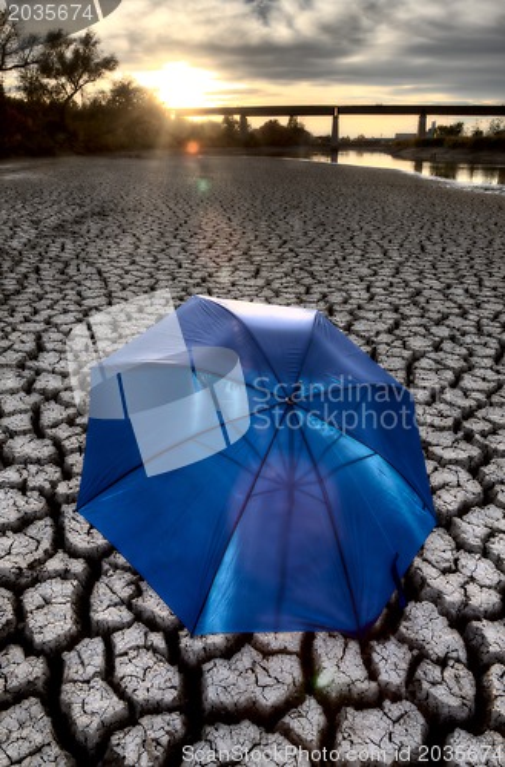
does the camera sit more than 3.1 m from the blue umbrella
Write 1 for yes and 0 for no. 0
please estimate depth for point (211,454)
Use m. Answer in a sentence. The camera is separated from point (211,454) by 1.71 m.
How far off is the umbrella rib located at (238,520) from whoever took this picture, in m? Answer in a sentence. The umbrella rib located at (238,520) appears at a camera distance of 1.66 m.
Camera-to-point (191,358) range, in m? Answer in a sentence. The estimated depth of point (191,358) from the camera is 1.82 m.
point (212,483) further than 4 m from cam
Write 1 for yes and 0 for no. 0
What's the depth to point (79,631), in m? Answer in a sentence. Point (79,631) is at a depth of 1.92 m.
